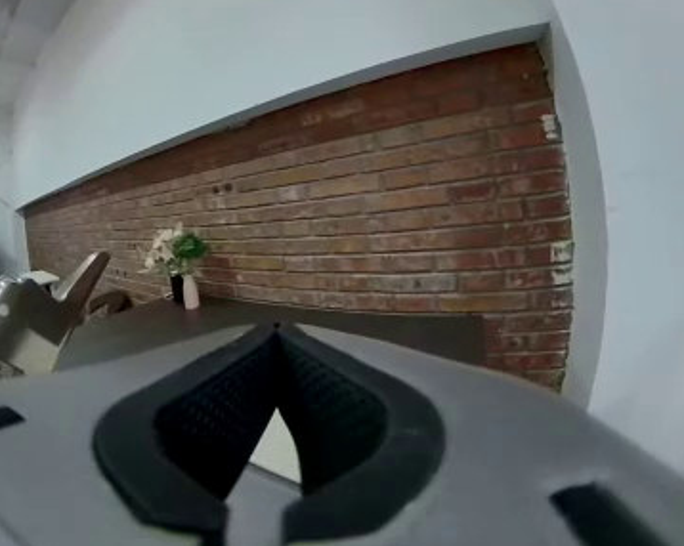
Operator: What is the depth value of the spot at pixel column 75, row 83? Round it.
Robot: 112 cm
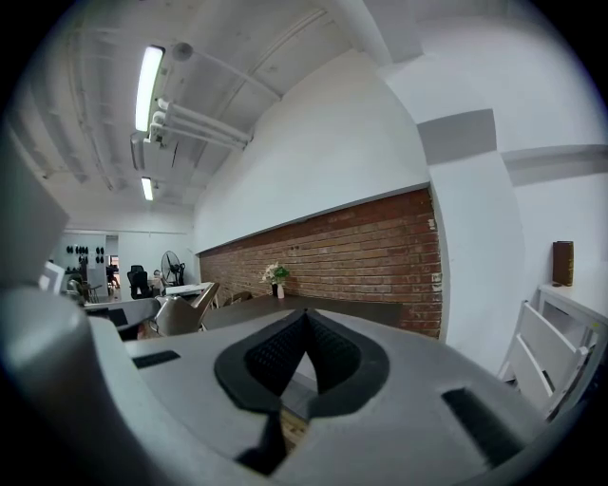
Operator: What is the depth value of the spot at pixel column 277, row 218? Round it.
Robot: 130 cm
